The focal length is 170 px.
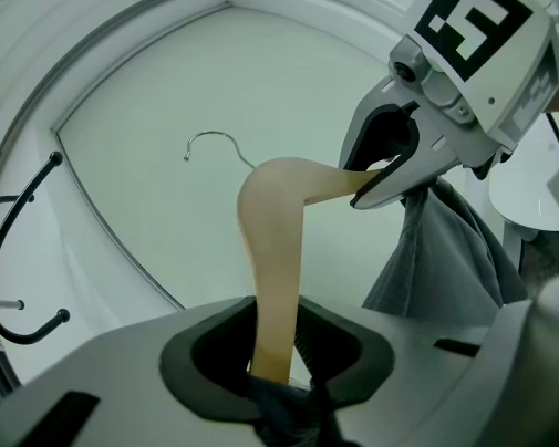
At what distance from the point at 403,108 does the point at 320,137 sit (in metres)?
0.439

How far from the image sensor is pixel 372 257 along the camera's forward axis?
1.582 feet

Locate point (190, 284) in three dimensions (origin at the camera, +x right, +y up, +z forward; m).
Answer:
(-0.248, -0.177, 0.424)

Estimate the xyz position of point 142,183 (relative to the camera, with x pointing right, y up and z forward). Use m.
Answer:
(-0.452, 0.130, 0.444)

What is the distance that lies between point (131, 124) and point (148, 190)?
344 mm

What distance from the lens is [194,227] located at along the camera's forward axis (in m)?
0.447

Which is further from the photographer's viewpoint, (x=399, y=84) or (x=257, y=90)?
(x=257, y=90)

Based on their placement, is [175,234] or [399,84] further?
[175,234]

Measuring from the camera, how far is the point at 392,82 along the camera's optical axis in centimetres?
10.4

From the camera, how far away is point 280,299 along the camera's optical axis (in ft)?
0.302

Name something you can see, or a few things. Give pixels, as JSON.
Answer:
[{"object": "soft grey clothing", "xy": [445, 255]}]

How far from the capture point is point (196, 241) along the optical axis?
1.453 feet

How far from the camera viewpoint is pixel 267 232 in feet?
0.339

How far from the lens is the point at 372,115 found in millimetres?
129

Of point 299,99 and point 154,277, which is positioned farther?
point 299,99

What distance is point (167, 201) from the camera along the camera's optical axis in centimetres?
44.7

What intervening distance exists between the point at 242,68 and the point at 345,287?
0.908 meters

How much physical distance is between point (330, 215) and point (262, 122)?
1.214ft
